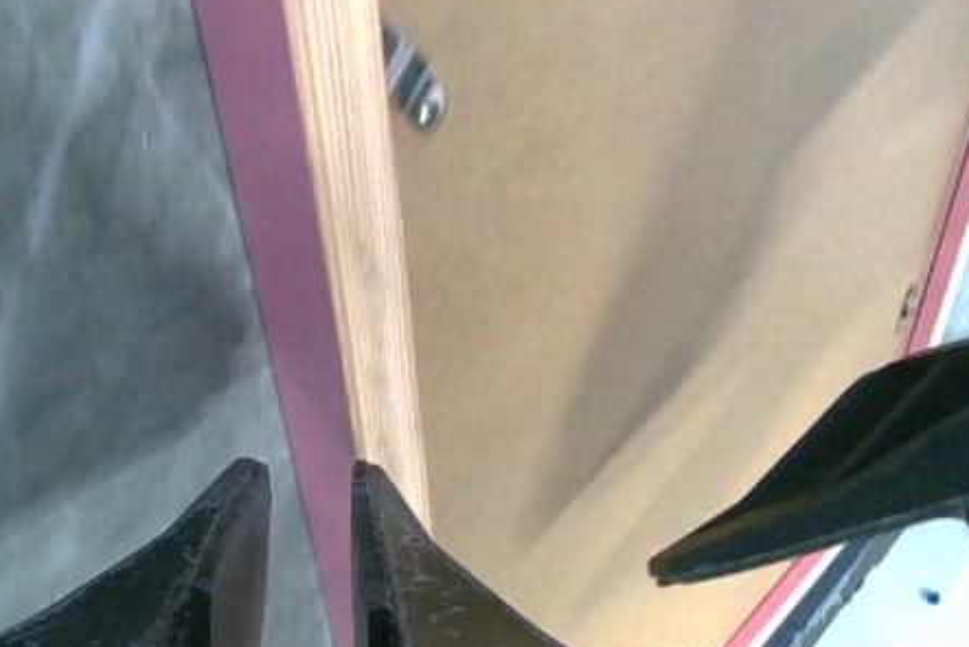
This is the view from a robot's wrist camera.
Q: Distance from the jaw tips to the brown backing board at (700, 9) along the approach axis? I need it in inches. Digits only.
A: 4.4
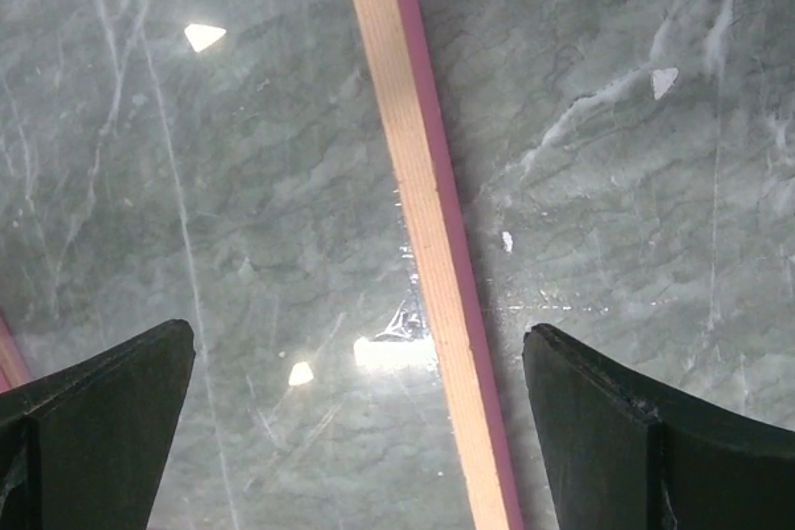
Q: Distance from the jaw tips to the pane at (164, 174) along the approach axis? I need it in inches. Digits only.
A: 4.9
